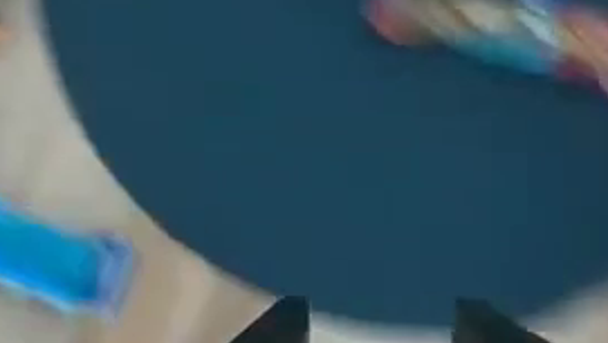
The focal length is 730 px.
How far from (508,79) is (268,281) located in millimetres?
146

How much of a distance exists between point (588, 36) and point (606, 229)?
0.089 m

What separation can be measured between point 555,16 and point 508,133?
57mm

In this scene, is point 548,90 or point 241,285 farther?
point 548,90

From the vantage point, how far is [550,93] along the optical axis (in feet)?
1.129

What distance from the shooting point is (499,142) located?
33.7cm

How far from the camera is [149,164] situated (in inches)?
12.66

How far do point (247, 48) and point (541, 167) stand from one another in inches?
5.74

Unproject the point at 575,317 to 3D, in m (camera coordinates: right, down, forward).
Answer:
(0.123, 0.066, 0.325)

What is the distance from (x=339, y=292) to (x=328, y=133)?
71 mm

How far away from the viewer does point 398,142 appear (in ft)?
1.091

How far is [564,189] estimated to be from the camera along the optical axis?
1.099 feet

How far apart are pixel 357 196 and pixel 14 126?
0.504 feet

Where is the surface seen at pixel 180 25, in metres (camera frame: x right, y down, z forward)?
(-0.056, -0.066, 0.335)

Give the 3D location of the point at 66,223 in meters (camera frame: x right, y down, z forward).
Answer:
(-0.102, 0.022, 0.315)

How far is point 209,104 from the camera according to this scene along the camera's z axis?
32.9 cm

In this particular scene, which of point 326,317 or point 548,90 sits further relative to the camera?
point 548,90

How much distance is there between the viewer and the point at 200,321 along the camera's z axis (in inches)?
12.24

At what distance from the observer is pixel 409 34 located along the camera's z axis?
33.7cm

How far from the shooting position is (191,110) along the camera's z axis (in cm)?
32.8
